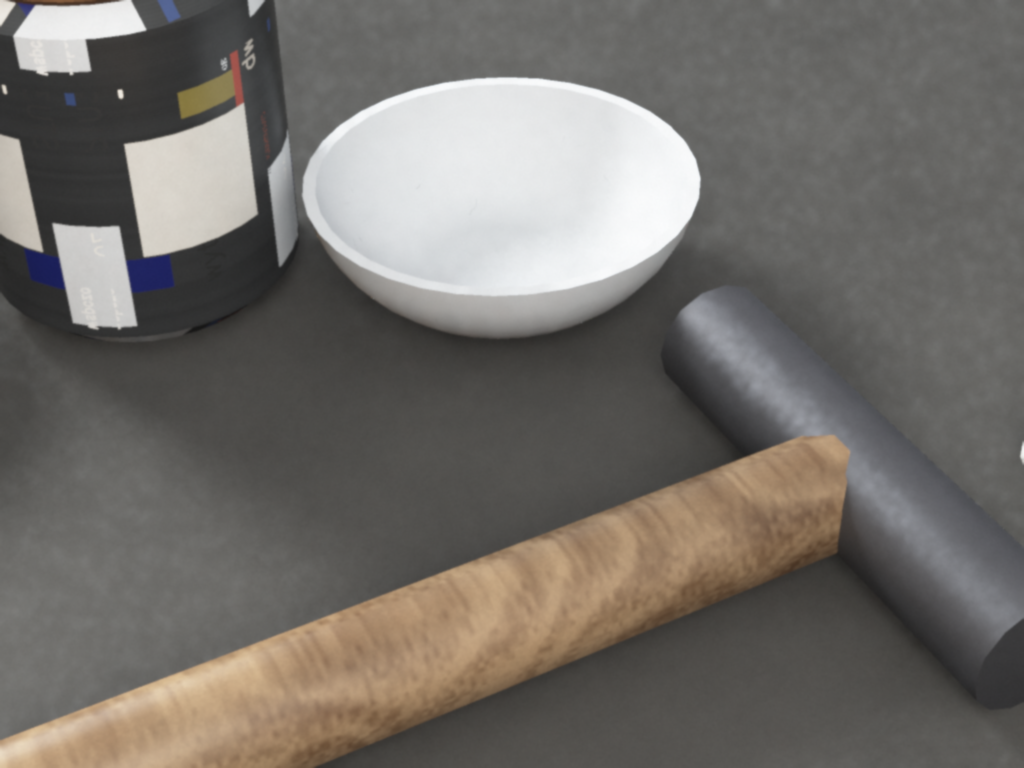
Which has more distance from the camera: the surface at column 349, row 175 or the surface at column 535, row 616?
The surface at column 349, row 175
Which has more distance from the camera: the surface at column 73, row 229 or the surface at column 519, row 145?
The surface at column 519, row 145
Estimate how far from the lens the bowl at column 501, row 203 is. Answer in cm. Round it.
Around 48 centimeters
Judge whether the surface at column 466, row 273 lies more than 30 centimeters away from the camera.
Yes
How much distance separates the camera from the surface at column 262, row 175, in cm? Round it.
Around 43 centimeters
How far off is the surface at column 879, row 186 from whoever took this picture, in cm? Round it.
Around 49 centimeters
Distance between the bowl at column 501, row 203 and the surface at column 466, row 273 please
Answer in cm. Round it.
Around 3 centimeters
